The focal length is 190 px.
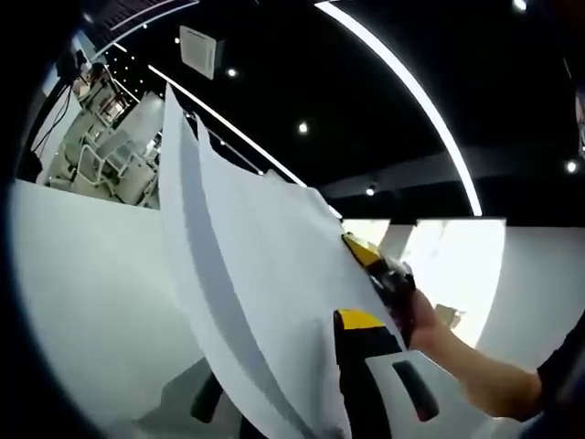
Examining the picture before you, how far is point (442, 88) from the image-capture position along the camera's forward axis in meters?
1.200

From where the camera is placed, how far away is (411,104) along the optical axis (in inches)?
66.23

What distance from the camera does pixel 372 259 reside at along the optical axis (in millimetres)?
244

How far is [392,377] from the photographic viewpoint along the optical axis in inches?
2.08

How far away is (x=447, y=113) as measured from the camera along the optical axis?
1407 millimetres

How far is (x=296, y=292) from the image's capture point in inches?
5.24

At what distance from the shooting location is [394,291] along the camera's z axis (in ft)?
0.790
